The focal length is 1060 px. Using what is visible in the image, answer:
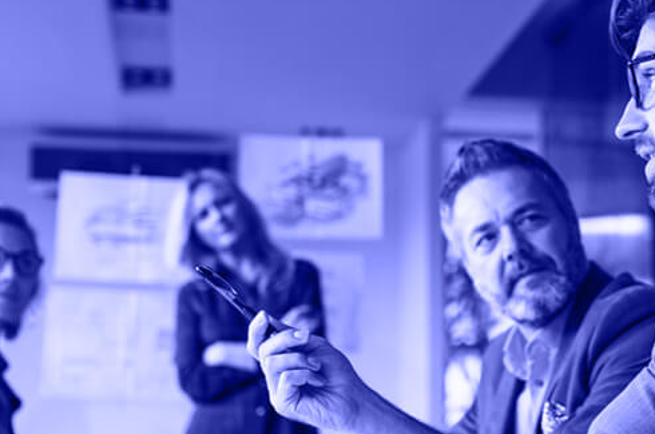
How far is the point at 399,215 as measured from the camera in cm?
386

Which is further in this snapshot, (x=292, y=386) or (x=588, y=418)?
(x=588, y=418)

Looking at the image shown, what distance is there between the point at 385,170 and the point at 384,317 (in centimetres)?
56

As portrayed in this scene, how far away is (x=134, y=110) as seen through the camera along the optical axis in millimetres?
3989

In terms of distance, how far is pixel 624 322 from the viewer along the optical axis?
70.2 inches

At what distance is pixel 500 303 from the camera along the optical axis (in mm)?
2094

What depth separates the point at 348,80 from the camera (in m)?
3.97

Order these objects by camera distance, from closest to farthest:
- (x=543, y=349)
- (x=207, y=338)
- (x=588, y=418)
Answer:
1. (x=588, y=418)
2. (x=543, y=349)
3. (x=207, y=338)

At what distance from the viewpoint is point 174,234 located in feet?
12.0

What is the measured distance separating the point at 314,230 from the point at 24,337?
41.0 inches

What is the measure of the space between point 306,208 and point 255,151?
294 millimetres

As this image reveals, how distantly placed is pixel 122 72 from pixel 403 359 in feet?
4.82

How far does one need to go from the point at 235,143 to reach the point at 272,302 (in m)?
0.81

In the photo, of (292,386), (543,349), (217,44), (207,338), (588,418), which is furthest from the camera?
(217,44)

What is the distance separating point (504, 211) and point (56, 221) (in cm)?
209

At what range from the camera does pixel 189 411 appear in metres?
3.50

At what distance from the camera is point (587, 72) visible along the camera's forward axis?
4249 millimetres

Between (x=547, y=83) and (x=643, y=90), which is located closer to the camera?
(x=643, y=90)

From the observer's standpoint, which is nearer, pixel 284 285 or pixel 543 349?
pixel 543 349

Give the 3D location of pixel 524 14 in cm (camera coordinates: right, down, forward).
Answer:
(67, -69, 362)

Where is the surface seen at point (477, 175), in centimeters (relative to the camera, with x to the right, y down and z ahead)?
(30, -8, 214)

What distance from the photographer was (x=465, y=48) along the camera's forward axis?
3842 millimetres

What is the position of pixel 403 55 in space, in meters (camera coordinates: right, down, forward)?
(0.28, -0.59, 3.89)
